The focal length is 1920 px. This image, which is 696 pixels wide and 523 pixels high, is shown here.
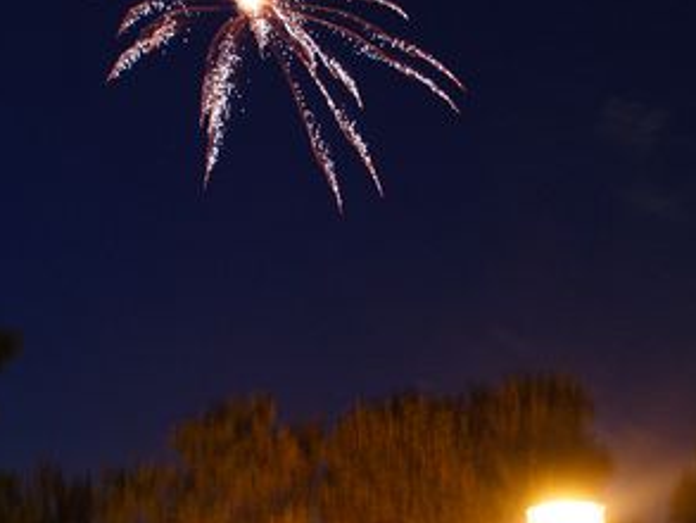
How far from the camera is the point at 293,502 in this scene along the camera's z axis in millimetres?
57109

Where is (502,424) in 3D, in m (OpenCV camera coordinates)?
(4.51, 4.75, 55.99)

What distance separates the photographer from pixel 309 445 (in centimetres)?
5822

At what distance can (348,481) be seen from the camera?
5633 centimetres

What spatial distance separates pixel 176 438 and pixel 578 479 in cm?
1228

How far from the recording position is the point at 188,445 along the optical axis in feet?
190

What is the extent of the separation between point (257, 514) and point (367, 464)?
11.9ft

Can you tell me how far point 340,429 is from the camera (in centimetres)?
5737

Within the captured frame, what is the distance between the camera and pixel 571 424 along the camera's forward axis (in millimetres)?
56357

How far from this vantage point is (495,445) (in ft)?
183

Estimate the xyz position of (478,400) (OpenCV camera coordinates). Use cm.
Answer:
(388, 413, 5690)

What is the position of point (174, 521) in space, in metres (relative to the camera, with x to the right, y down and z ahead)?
(-5.11, 7.67, 56.34)

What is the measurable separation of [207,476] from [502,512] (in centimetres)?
911

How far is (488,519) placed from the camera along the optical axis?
179ft

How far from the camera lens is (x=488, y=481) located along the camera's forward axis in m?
55.4
